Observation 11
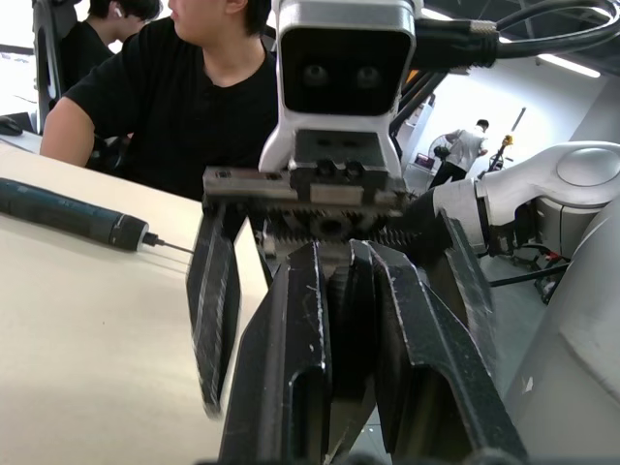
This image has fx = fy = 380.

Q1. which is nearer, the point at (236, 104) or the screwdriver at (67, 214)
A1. the screwdriver at (67, 214)

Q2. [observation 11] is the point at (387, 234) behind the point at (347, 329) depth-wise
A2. yes

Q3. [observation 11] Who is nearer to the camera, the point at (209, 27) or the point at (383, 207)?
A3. the point at (383, 207)

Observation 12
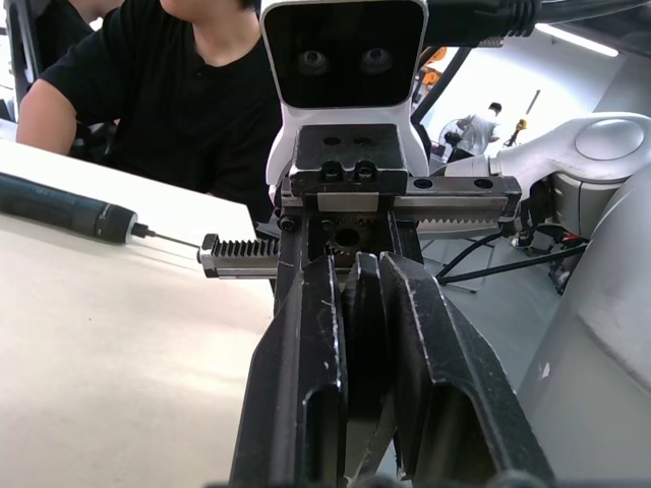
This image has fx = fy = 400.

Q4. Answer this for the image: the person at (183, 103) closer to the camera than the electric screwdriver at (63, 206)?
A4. no

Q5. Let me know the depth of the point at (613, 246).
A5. about 0.239 m

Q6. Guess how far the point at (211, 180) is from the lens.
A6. about 0.895 m

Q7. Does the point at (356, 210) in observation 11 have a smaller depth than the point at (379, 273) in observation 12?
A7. no

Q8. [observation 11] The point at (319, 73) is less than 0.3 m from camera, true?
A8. yes

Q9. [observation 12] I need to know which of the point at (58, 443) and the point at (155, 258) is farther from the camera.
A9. the point at (155, 258)

